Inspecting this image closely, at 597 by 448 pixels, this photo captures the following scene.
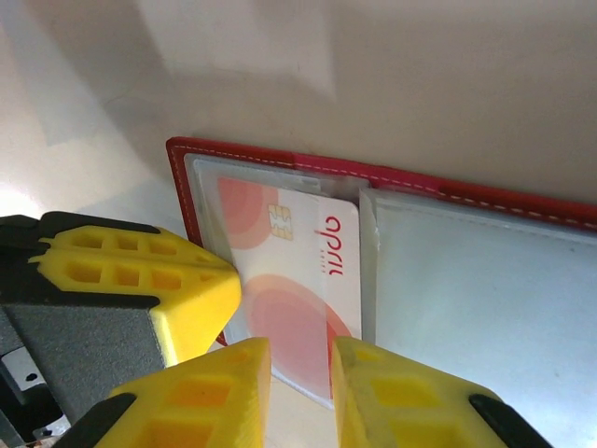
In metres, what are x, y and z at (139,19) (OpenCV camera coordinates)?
(-0.056, -0.072, 0.128)

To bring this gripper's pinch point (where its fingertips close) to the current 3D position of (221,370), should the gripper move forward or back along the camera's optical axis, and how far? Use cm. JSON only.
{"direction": "back", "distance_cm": 2.2}

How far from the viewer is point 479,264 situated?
82mm

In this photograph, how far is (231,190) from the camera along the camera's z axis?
0.12m

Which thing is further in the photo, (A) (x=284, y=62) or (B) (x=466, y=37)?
(A) (x=284, y=62)

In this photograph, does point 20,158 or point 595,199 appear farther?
point 20,158

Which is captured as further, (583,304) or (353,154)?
(353,154)

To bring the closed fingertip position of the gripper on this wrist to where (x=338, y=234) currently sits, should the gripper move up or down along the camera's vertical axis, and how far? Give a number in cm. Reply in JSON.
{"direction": "up", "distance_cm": 3.1}

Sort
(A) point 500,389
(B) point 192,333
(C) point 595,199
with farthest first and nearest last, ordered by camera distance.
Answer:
(B) point 192,333 → (A) point 500,389 → (C) point 595,199

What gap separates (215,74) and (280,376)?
12.1 centimetres

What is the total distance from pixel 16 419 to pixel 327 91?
5.34 inches

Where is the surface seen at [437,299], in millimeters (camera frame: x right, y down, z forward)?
(35, 19, 92)

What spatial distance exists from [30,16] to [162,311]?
177 mm

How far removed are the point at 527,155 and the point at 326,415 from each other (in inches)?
5.37

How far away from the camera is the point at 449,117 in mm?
78

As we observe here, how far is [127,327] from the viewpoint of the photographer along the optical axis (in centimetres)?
9.9

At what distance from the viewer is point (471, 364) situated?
0.308 feet

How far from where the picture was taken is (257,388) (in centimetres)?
7.1

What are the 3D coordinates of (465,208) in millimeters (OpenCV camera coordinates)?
(37, -3, 81)

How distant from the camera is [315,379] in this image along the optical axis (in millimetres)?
140

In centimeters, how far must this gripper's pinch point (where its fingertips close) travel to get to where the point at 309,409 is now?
9.1

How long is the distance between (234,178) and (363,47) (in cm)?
5.7

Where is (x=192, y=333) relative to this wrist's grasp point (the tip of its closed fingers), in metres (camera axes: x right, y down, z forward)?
(-0.033, 0.000, 0.019)

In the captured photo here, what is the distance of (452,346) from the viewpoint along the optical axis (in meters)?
0.10

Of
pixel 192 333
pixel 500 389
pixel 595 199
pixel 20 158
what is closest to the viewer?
pixel 595 199

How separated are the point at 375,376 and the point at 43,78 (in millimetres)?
231

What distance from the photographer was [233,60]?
109 millimetres
